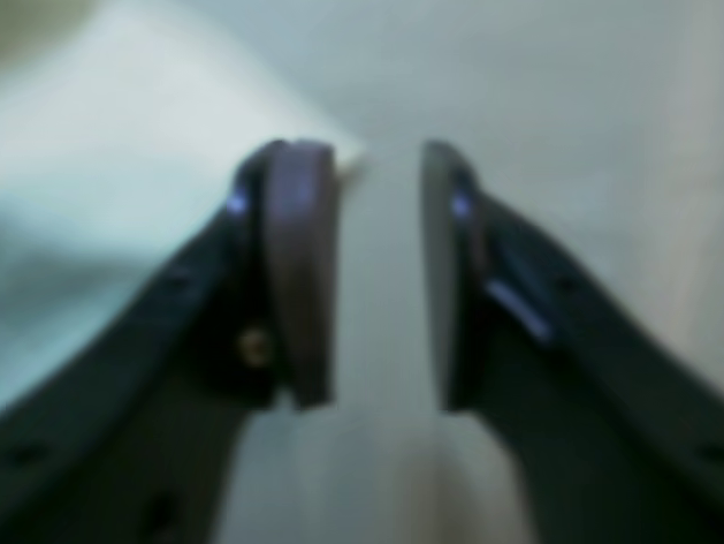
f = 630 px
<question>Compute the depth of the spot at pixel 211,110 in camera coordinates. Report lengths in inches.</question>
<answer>7.4 inches</answer>
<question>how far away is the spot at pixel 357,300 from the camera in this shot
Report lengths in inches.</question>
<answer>7.1 inches</answer>
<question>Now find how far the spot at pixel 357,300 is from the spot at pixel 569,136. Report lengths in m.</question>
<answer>0.080 meters</answer>
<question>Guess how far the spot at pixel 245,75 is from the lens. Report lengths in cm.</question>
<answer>19.1 centimeters</answer>
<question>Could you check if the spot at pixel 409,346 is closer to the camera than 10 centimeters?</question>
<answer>no</answer>
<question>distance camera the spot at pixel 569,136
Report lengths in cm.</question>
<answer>18.7 centimeters</answer>
